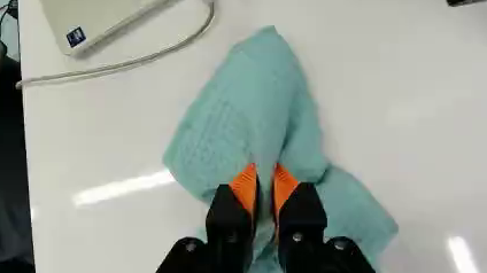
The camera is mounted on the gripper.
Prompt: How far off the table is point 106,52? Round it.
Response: 0 cm

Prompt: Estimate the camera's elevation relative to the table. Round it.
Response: 24 cm

